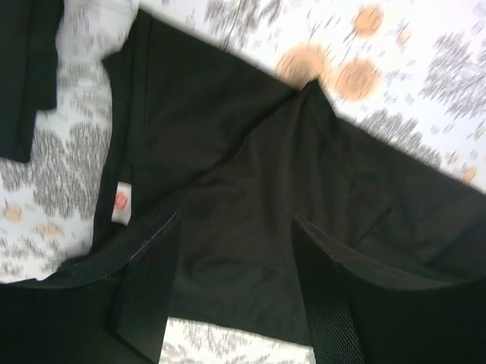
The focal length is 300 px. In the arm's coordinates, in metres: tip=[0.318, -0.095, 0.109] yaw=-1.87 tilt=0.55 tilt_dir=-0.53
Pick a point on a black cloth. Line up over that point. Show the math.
Black cloth: at (248, 152)
Spot straight below the gripper: (221, 172)
Gap right in the picture ≈ 0.019 m
Gap up in the picture ≈ 0.015 m
Picture right, in the arm's axes = (cos(yaw), sin(yaw)) = (cos(-1.87), sin(-1.87)) = (-0.295, -0.956)
Picture up, in the arm's axes = (-sin(yaw), cos(yaw)) = (0.956, -0.295)
Move = gap right · picture right + gap up · picture up = 0.019 · (-0.295, -0.956) + 0.015 · (0.956, -0.295) = (0.009, -0.023) m
New position = tip + move = (0.318, -0.095) + (0.009, -0.023) = (0.327, -0.118) m
Distance to move = √(0.009² + (-0.023)²) = 0.025 m
Lined up before moving (within 0.02 m)? 0.025 ≥ 0.02, so no
